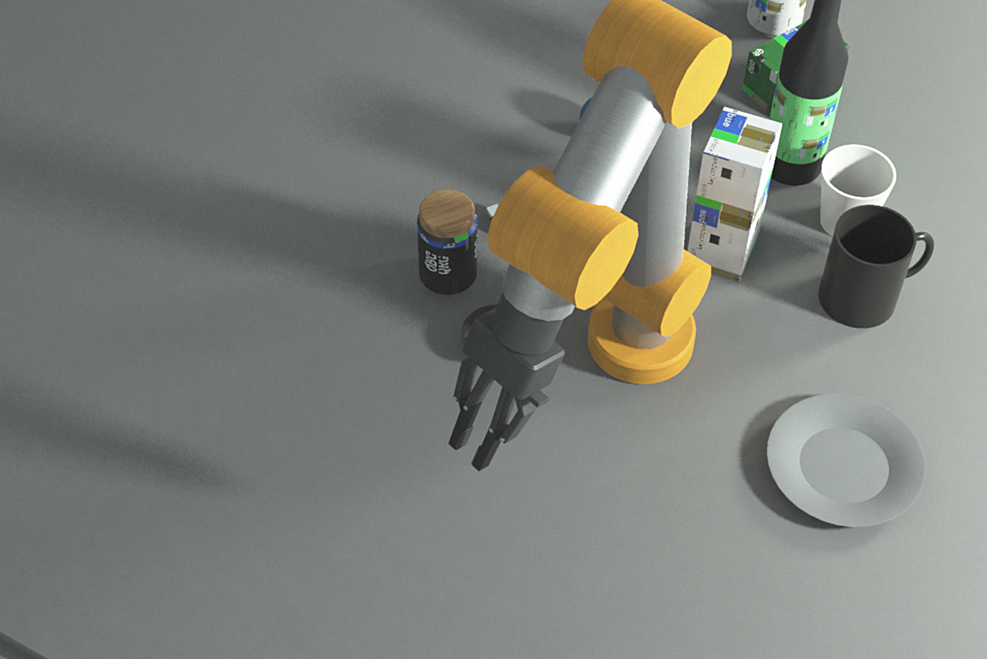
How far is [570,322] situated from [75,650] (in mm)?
662

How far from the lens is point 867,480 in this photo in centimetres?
180.1

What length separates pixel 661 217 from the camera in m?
1.668

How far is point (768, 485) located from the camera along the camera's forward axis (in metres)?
1.800

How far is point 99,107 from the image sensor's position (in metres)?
2.135

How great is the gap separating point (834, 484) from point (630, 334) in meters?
0.276

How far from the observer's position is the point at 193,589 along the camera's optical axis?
1.717 metres

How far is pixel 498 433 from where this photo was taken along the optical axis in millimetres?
1622

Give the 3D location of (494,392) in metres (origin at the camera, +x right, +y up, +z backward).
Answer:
(0.001, -0.071, -1.871)

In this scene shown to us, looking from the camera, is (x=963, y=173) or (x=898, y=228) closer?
(x=898, y=228)

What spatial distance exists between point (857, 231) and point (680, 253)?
0.288 m

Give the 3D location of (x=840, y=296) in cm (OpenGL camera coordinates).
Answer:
(39.9, 3.8, -190.3)

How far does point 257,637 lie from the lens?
1.685 metres

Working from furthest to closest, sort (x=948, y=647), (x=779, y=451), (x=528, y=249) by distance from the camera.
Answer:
1. (x=779, y=451)
2. (x=948, y=647)
3. (x=528, y=249)

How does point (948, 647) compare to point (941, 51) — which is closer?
point (948, 647)

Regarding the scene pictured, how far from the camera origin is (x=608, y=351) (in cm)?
186.4

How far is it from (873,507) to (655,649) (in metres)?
0.292

